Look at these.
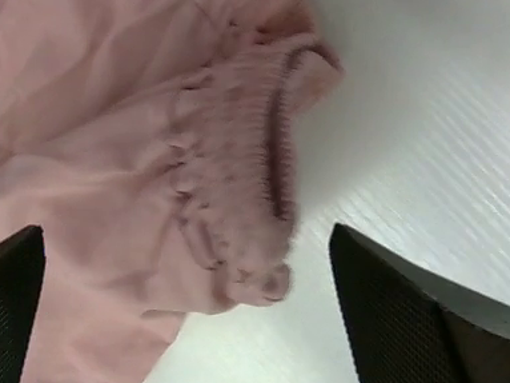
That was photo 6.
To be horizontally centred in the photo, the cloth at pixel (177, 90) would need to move right.
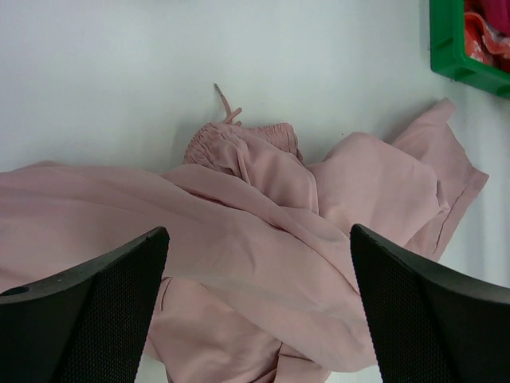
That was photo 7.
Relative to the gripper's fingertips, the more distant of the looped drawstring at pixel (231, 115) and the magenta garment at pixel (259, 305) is the looped drawstring.
